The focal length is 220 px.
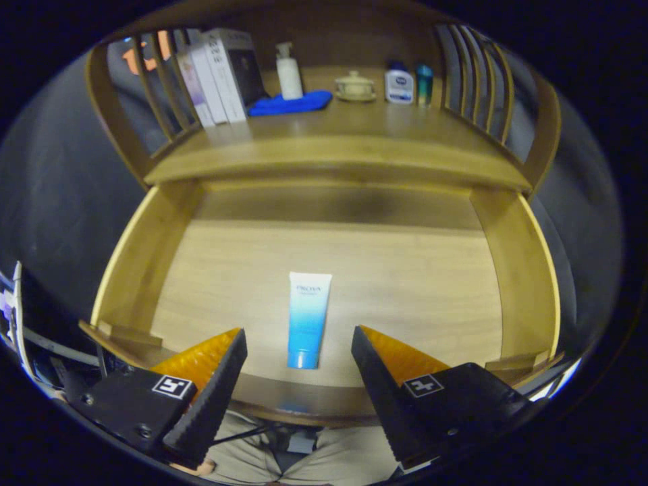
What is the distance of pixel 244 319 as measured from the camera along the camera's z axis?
0.734 feet

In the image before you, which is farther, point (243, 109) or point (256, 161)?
point (243, 109)

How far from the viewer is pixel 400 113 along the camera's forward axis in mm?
311

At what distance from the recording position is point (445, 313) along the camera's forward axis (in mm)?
212

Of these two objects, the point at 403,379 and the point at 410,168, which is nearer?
the point at 403,379

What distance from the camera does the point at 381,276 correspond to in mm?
248

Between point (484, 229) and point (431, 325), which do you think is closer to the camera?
point (431, 325)

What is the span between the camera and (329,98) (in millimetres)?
357

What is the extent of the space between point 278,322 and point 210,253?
6.00 inches

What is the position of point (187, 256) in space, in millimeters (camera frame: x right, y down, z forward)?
(-203, 22, 280)

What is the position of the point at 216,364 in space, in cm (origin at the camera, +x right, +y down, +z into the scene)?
(-5.3, 7.1, 8.3)

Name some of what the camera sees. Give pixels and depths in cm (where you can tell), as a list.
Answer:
- folded blue cloth [293,102]: 32.1 cm
- slim teal bottle [424,84]
- white pump bottle [288,71]
- pulled-out light wooden drawer [528,270]
- small cream lidded pot [356,87]: 31.4 cm
- white-to-blue squeeze tube [307,318]: 21.4 cm

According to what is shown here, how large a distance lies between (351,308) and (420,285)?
89 millimetres

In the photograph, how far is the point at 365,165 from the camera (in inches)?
7.90

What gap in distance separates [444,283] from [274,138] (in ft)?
0.979

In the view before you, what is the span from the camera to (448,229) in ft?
0.924

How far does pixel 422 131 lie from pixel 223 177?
1.107ft

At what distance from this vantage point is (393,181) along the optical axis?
32.4 cm
